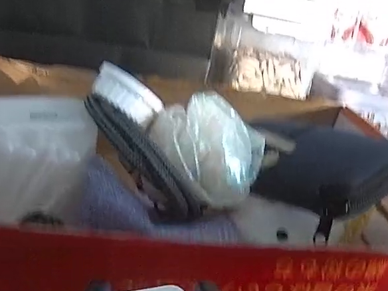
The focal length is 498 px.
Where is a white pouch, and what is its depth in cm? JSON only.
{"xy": [32, 160], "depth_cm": 24.6}
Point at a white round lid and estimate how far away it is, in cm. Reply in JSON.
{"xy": [126, 91], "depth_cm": 25.7}
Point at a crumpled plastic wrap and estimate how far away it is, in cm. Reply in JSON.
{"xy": [214, 143], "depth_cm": 25.3}
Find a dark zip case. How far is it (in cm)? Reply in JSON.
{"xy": [331, 169], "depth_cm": 24.9}
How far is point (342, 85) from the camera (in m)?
0.541
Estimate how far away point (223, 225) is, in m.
0.268
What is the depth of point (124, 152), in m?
0.244
